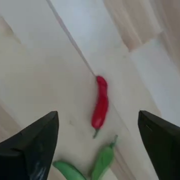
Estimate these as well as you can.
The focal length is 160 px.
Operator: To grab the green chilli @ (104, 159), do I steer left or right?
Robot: right
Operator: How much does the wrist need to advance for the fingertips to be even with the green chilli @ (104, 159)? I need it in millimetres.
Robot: 49
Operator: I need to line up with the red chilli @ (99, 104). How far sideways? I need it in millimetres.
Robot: right: 6
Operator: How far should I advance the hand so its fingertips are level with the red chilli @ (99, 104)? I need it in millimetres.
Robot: 59
